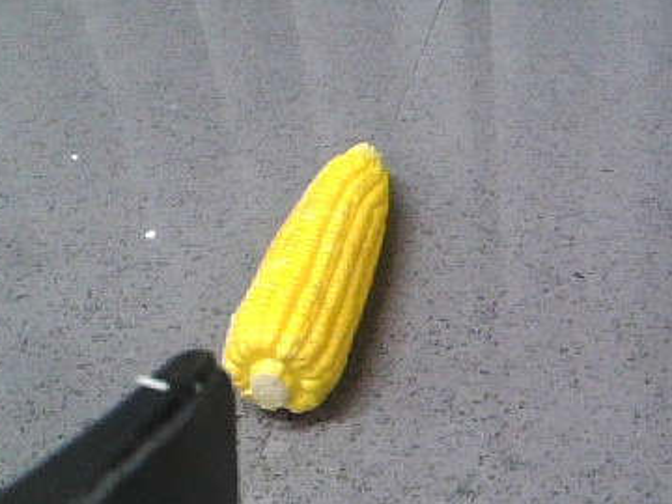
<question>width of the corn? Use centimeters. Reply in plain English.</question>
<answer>To grasp the corn, the gripper must open about 4.7 cm.</answer>
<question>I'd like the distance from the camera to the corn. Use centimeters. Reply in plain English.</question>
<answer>From the lens, the corn is about 36.3 cm away.</answer>
